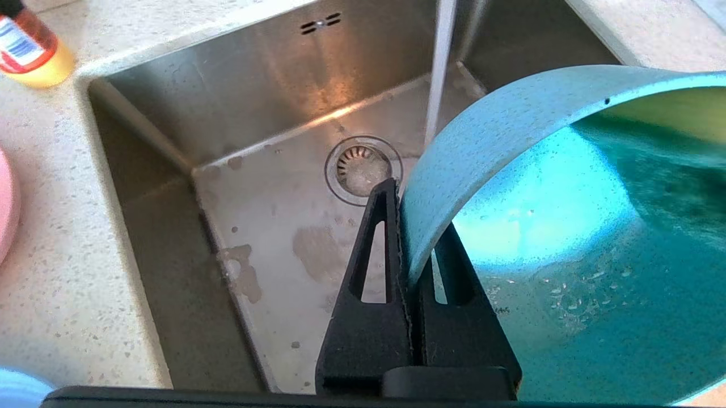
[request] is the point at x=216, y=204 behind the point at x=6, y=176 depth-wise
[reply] yes
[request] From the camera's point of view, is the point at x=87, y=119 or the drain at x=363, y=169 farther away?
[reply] the drain at x=363, y=169
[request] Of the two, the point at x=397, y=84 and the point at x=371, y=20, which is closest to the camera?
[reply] the point at x=371, y=20
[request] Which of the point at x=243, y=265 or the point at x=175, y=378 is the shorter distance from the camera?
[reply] the point at x=175, y=378
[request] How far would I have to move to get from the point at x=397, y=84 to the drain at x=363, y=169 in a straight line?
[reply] 15.2 centimeters
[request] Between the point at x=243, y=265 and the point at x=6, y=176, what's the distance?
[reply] 25.9 centimeters
